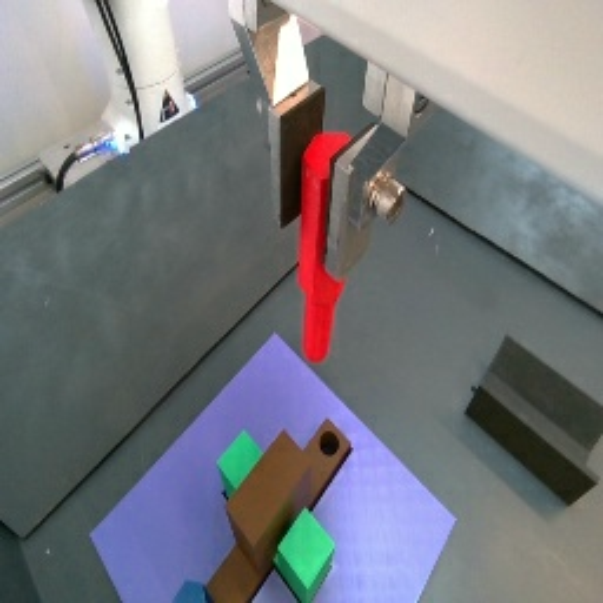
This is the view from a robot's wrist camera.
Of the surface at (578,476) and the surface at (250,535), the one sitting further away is the surface at (578,476).
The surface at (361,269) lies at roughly 556 millimeters from the camera.
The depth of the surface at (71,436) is 387 millimeters.
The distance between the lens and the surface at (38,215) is 379 millimeters.
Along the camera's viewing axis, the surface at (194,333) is 464 millimeters out.
